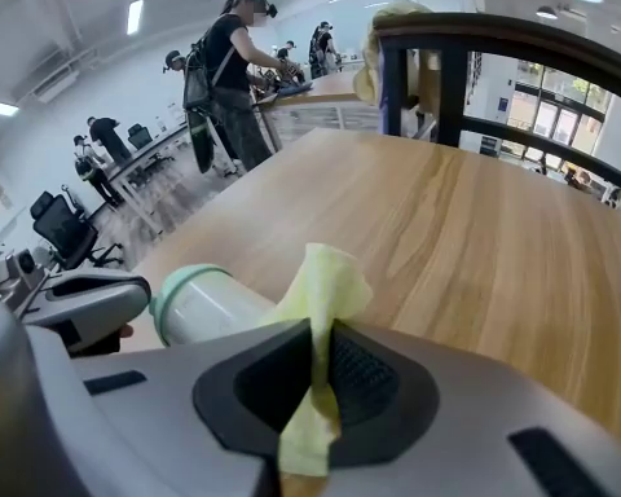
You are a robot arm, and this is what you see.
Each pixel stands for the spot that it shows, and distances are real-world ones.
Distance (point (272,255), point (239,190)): 19.6 cm
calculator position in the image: Can't see any calculator
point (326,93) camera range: 78.9 cm
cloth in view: Yes
